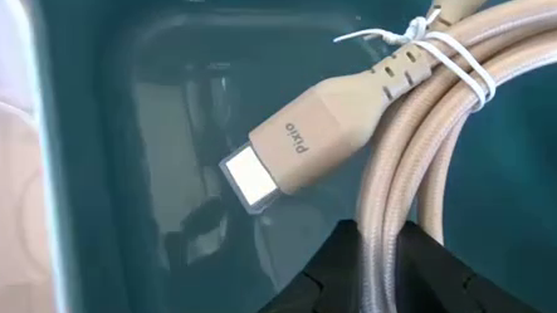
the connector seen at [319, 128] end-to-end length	0.058 metres
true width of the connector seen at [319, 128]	0.019 metres
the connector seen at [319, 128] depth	0.098 metres
